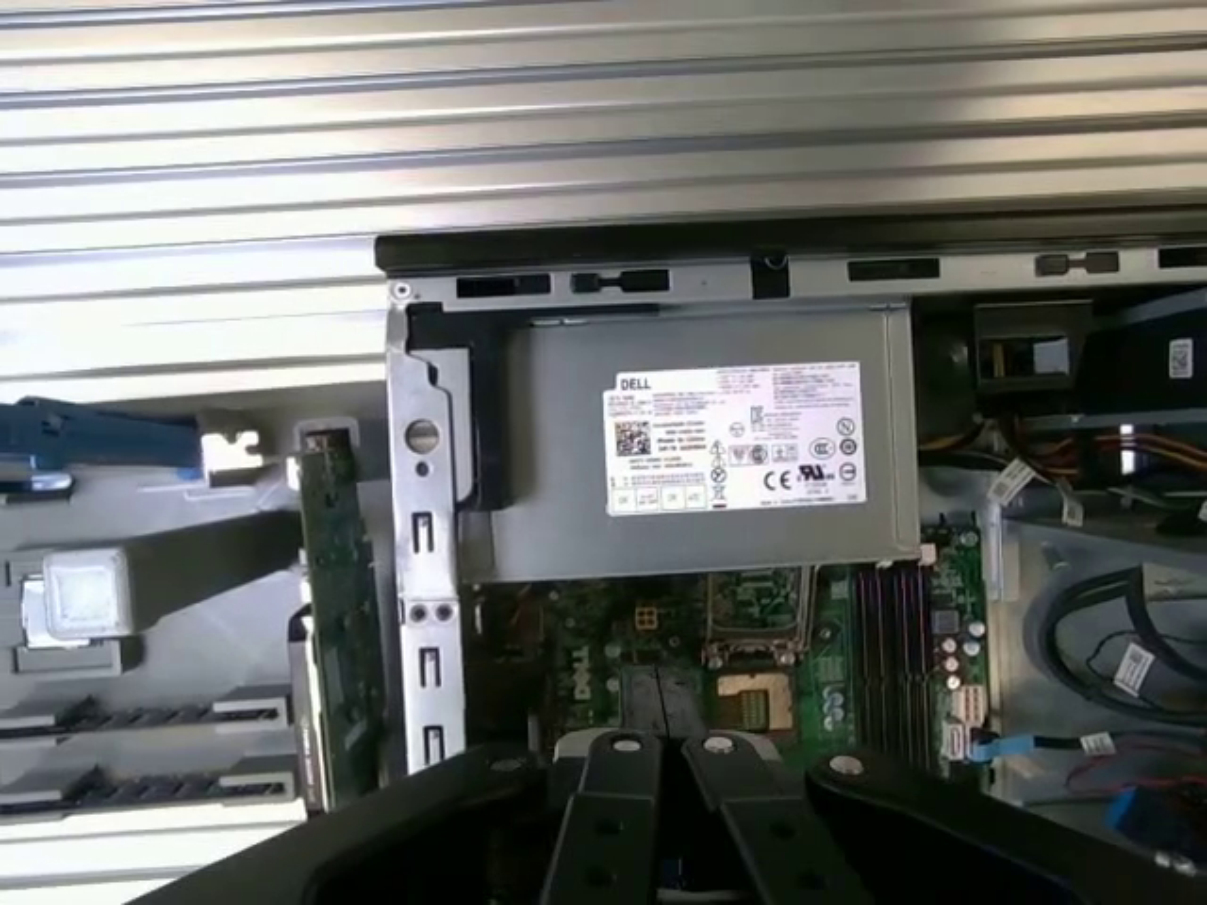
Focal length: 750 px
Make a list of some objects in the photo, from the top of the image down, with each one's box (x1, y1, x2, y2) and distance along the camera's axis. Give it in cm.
1. blue plastic latch: [0, 398, 202, 471]; 24.4 cm
2. green expansion card: [290, 430, 385, 811]; 31.1 cm
3. black cable: [918, 451, 1009, 471]; 36.1 cm
4. green motherboard: [479, 524, 988, 775]; 36.3 cm
5. black cable: [1037, 569, 1207, 726]; 37.3 cm
6. black cable: [1126, 577, 1207, 683]; 35.5 cm

